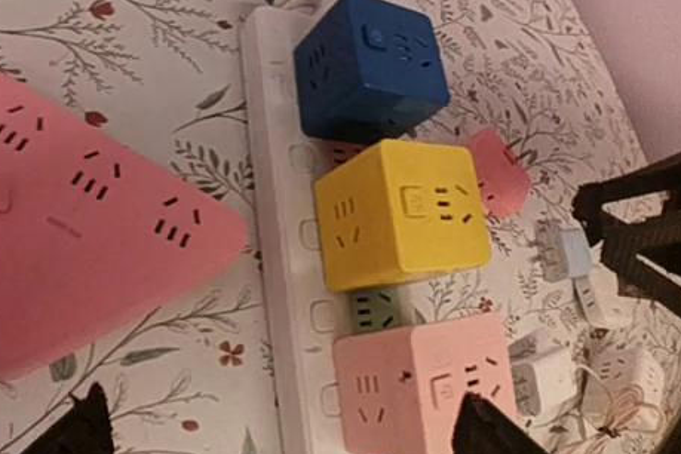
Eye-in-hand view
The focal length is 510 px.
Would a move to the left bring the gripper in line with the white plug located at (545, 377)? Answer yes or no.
No

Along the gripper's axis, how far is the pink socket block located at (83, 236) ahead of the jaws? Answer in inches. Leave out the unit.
4.0

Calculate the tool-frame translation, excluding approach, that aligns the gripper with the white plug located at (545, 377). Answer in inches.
7.1 right, then 6.6 down

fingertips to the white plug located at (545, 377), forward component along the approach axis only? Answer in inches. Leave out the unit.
5.7

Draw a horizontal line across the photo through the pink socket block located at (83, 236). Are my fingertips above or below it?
Below

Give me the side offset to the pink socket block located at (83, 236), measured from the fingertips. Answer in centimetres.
8.1 left

